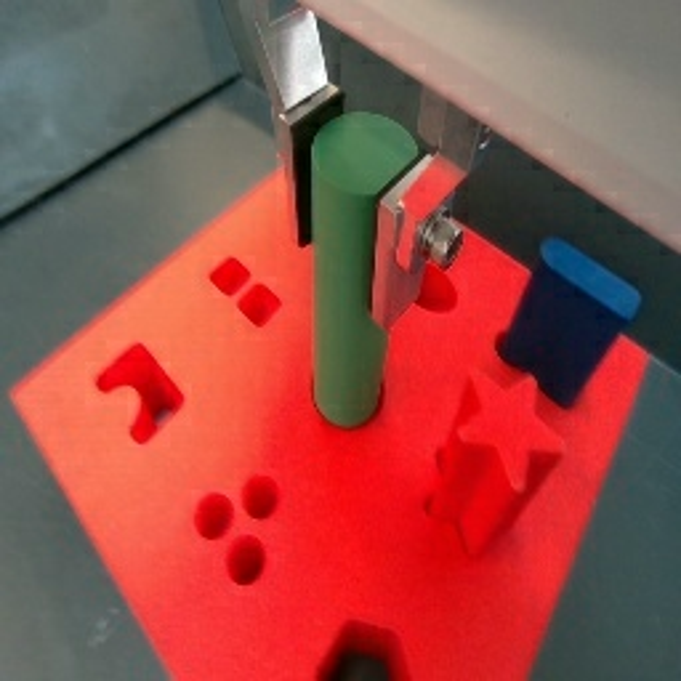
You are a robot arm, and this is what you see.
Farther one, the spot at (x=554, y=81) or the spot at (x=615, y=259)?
the spot at (x=615, y=259)
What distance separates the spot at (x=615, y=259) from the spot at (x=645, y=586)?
approximately 15.0 cm
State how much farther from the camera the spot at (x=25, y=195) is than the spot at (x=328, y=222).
approximately 21.1 cm
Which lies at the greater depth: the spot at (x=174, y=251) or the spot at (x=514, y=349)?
the spot at (x=174, y=251)
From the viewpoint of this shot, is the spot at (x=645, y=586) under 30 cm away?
yes
